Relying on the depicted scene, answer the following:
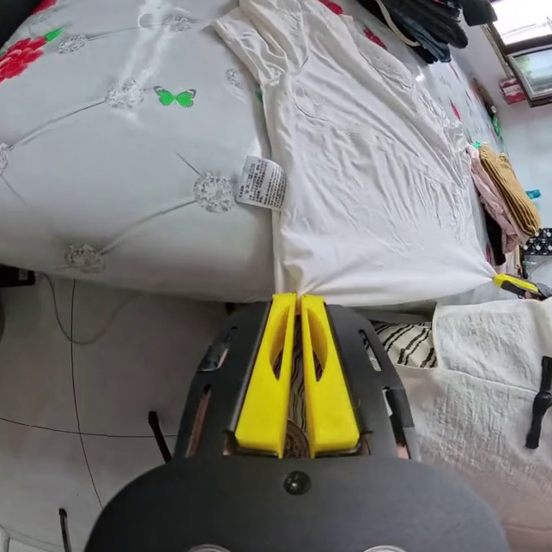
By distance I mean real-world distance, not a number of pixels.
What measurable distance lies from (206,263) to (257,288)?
5.0cm

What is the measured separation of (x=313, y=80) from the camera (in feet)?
0.770

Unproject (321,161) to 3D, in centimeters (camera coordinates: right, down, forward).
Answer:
(4.4, -11.8, 23.1)

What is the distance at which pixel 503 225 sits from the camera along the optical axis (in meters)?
0.517

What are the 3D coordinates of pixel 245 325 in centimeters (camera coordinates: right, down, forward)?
(-1.3, 2.0, 9.9)

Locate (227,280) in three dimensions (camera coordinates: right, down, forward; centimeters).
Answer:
(-3.8, 0.3, 19.1)

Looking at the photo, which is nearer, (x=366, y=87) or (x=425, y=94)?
(x=366, y=87)

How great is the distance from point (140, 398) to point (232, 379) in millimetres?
925

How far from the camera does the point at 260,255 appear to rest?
7.44 inches

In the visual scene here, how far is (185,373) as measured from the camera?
2.762ft

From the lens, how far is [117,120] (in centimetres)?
13.4

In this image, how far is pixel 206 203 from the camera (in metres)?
0.166

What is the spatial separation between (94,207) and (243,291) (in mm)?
132

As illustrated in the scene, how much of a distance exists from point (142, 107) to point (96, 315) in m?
0.804

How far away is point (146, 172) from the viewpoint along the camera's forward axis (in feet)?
0.479

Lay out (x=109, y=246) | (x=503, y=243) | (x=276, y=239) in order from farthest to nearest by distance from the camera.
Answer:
1. (x=503, y=243)
2. (x=276, y=239)
3. (x=109, y=246)

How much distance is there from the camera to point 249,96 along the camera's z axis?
194 millimetres

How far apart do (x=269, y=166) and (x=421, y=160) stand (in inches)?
12.12

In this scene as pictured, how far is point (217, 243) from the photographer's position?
0.172m

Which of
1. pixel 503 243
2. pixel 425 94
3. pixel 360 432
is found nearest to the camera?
pixel 360 432

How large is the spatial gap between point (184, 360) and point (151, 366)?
4.92 inches

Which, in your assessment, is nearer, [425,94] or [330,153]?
[330,153]

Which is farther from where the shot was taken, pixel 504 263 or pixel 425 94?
pixel 504 263
